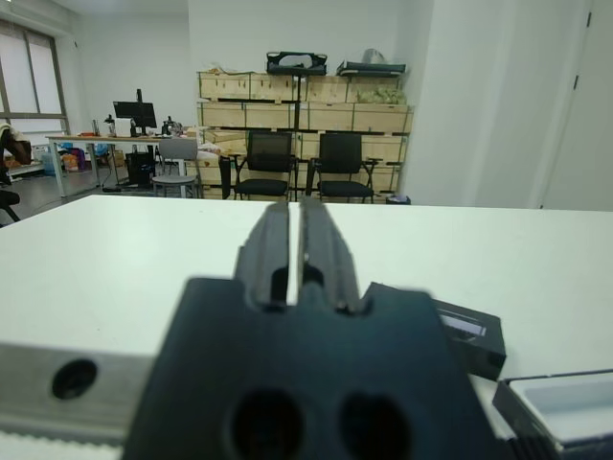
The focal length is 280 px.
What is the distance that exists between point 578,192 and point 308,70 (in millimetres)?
2214

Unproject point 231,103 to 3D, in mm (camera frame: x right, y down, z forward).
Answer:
(-571, -1200, 2649)

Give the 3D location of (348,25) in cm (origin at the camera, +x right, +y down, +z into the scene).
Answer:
(54.0, -199.0, 270.8)

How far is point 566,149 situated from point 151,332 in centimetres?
268.4

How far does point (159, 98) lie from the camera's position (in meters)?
3.85

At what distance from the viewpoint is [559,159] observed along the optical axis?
6.416 feet

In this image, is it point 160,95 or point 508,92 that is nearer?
point 508,92

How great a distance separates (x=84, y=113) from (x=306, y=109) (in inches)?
134.27

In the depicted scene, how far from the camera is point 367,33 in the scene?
8.935 feet

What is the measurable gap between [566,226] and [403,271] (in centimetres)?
46.2

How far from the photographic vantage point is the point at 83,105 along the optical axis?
12.930ft

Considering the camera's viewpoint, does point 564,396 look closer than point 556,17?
Yes

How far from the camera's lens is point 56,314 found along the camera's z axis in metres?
0.28

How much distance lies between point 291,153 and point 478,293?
2.43 metres

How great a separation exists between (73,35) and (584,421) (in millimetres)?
5409

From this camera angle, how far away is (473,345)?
0.21 meters

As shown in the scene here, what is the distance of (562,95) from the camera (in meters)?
2.00

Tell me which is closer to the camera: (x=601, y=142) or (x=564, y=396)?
(x=564, y=396)

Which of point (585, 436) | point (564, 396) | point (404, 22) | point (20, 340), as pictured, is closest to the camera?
point (585, 436)

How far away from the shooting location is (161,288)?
1.070ft

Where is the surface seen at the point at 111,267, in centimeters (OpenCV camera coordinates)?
(-23.5, 4.7, 36.7)

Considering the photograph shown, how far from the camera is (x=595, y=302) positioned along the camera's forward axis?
1.042 feet

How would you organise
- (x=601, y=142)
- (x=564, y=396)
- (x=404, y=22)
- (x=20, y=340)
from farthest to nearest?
1. (x=404, y=22)
2. (x=601, y=142)
3. (x=20, y=340)
4. (x=564, y=396)
